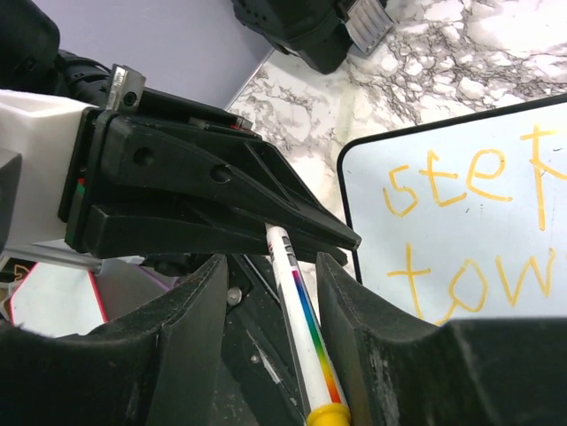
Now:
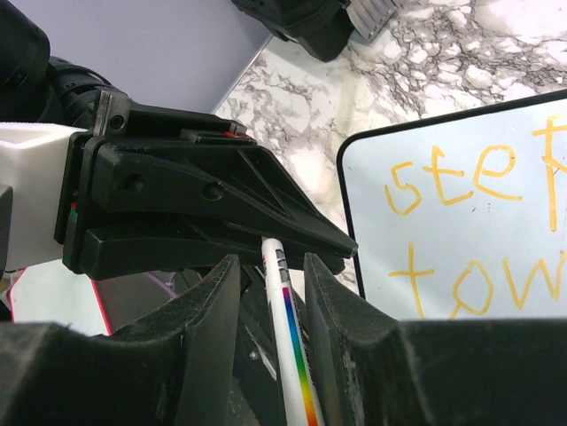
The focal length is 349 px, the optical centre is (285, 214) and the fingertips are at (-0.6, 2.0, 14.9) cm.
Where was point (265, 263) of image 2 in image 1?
[271, 249]
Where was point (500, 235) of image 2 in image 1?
[492, 235]
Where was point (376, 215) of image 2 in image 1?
[374, 216]
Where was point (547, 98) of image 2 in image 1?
[533, 104]
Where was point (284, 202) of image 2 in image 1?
[289, 194]
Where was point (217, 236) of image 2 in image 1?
[222, 222]
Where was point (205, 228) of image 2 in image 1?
[209, 214]
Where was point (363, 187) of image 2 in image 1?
[362, 190]
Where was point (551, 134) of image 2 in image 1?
[537, 138]
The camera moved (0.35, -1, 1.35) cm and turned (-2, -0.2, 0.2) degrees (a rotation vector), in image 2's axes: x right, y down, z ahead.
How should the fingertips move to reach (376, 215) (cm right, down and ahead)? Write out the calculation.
Same point in image 1: (374, 216)
Lens distortion: small, but there's too little parallax to triangulate reliably
Depth ~ 30.5 cm
Right of the camera = (x - centre x) * depth / focal length = (376 - 285) * 30.5 / 349 = 8.0 cm
Down from the camera = (y - centre y) * depth / focal length = (215 - 214) * 30.5 / 349 = 0.1 cm
Offset = (right, down, depth) - fingertips = (8.0, 0.1, 30.5) - (-0.6, 2.0, 14.9) = (8.6, -1.9, 15.6) cm
Is that point where the fingertips would close? no
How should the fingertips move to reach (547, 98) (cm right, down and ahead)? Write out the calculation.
Same point in image 1: (533, 104)
Lens distortion: small, but there's too little parallax to triangulate reliably
Depth ~ 22.4 cm
Right of the camera ~ 17.0 cm
Down from the camera ~ -7.6 cm
Offset = (right, down, depth) - fingertips = (17.0, -7.6, 22.4) - (-0.6, 2.0, 14.9) = (17.6, -9.6, 7.5) cm
Is that point where the fingertips would close? no
